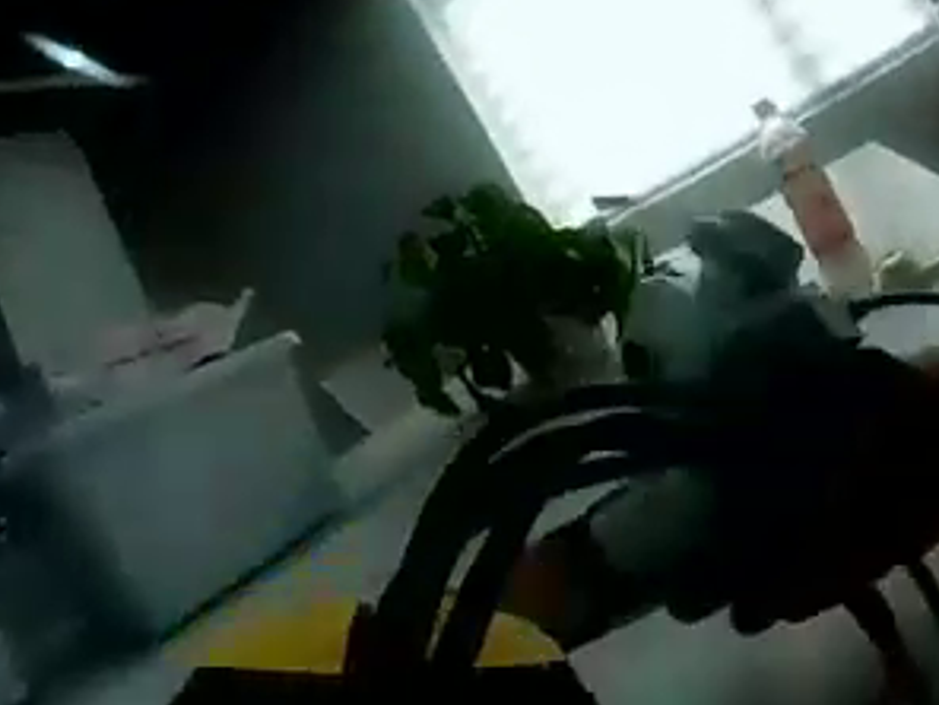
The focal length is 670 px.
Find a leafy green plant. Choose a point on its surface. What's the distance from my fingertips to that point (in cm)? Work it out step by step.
Where the fingertips would meet: at (373, 531), depth ≈ 12.4 cm
Leafy green plant: at (483, 274), depth ≈ 92.4 cm
Ahead = object depth - fingertip depth = 92.4 - 12.4 = 80.0 cm
Right of the fingertips ≈ 13.7 cm
Down from the fingertips ≈ -4.8 cm
Total distance = sqrt(ahead^2 + right^2 + down^2) = sqrt(80.0^2 + 13.7^2 + (-4.8)^2) = 81.3 cm
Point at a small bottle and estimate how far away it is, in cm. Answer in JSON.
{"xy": [781, 141], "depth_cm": 71.0}
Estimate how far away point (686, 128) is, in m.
2.248
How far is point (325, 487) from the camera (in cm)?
82.6
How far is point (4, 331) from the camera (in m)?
2.525
